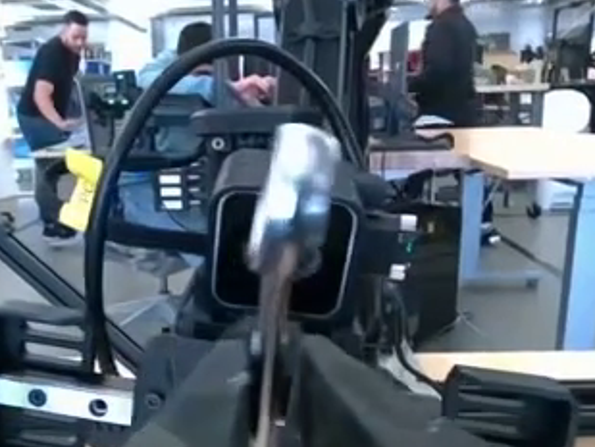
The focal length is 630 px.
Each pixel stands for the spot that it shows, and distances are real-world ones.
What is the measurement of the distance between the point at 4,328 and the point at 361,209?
0.394 feet

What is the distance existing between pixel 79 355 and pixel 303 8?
260 mm

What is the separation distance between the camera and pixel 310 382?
9.9 centimetres

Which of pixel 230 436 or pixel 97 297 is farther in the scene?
pixel 97 297

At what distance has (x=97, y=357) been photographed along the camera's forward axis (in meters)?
0.195

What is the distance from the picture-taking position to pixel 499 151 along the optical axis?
7.178 feet

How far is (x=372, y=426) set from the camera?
7.4 centimetres

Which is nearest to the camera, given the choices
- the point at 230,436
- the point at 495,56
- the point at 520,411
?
the point at 230,436

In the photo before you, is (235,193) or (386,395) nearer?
(386,395)

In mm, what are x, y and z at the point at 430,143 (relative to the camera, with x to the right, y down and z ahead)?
(432, -262, 2189)

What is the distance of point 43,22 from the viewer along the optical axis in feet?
13.513

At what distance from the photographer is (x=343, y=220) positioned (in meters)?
0.193

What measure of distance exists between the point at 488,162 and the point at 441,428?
194.1 centimetres

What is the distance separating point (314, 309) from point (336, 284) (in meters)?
0.012

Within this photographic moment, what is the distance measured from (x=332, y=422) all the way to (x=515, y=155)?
2103mm

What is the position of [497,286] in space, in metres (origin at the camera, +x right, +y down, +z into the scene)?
(0.983, 0.319, 3.276)

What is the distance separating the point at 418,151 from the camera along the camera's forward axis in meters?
2.079

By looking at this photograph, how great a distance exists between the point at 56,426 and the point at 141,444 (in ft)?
0.484

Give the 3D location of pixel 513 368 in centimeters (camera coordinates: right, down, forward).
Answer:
(22.7, 15.6, 69.6)

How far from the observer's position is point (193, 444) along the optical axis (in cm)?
6.6

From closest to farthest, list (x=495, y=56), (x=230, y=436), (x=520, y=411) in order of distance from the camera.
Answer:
(x=230, y=436) < (x=520, y=411) < (x=495, y=56)

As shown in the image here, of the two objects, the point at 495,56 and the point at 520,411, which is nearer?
the point at 520,411

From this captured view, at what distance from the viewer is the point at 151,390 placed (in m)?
0.175
